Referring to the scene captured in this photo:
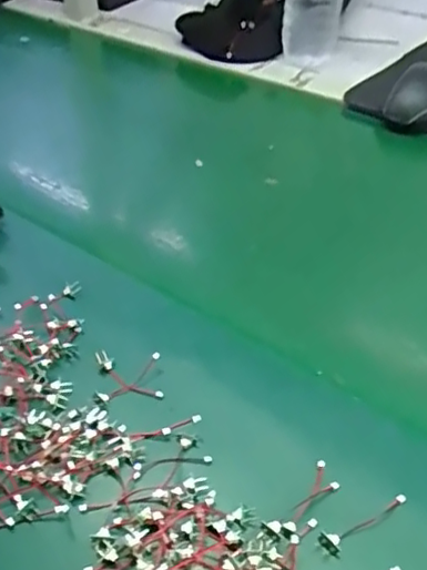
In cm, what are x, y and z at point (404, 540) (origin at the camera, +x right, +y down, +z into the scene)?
(11.6, 15.5, 37.8)

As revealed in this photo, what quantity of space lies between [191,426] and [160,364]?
0.220 ft

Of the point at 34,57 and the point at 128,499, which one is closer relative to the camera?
the point at 128,499

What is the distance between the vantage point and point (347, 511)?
1.286 feet

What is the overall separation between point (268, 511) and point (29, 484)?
0.527ft

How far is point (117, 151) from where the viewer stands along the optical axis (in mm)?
1438

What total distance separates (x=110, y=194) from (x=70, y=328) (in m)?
1.072

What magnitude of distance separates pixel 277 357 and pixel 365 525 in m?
0.169

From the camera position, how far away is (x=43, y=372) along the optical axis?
482mm

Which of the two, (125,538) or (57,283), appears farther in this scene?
(57,283)

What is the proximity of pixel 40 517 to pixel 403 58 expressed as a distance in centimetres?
80.7

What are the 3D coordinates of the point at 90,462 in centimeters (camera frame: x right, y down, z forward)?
(-8.4, 12.2, 41.8)

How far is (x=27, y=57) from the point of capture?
113.4 cm

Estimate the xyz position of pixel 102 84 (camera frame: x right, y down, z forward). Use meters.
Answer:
(-0.209, -0.358, 1.253)

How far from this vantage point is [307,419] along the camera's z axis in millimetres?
457

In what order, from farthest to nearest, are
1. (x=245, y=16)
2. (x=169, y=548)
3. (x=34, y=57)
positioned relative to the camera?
(x=34, y=57), (x=245, y=16), (x=169, y=548)

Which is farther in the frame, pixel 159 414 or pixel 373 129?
pixel 373 129

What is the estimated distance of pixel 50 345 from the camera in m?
0.505

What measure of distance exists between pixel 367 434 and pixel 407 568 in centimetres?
9.8

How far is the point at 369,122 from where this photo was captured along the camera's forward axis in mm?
866

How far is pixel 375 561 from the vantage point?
368 millimetres

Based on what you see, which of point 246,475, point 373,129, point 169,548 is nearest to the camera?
point 169,548

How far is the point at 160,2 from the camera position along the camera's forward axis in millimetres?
1193
